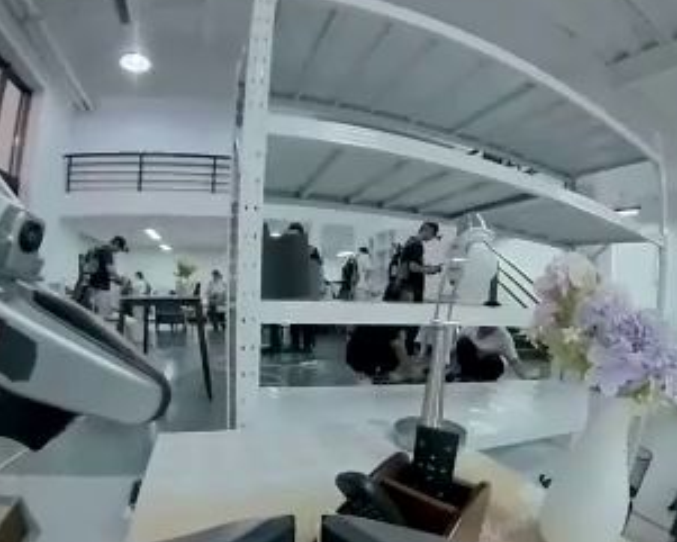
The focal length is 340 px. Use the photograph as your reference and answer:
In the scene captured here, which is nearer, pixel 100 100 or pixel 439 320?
pixel 439 320

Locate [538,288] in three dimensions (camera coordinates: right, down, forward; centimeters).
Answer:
(25.7, 1.4, 41.1)

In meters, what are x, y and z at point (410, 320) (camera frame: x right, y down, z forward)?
(0.181, 0.120, 0.841)

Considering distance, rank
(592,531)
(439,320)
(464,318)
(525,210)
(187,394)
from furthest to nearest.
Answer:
(187,394) > (525,210) > (464,318) > (439,320) > (592,531)

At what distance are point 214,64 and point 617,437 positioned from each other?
6191 millimetres

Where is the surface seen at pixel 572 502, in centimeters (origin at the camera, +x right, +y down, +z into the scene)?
(27.0, 24.1, 28.3)

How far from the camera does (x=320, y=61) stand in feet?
3.774

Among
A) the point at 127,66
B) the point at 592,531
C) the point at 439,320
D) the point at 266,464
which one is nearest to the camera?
the point at 592,531

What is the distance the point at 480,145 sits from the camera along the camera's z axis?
5.572 ft

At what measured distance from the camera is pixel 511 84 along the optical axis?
3.848ft

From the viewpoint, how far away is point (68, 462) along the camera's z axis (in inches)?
44.92

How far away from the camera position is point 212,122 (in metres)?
5.961

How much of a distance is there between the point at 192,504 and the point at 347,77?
4.550 ft

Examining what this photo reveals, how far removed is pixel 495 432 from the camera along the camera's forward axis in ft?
3.256

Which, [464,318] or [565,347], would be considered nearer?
[565,347]

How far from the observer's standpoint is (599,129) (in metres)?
1.333

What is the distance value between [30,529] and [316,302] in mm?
1582

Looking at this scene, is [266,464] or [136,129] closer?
[266,464]

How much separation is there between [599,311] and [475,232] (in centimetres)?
24.5

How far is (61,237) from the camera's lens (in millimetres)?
5226

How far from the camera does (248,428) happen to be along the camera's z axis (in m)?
0.671

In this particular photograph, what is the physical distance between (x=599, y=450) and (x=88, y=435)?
2.164 meters

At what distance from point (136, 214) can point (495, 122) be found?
5921mm
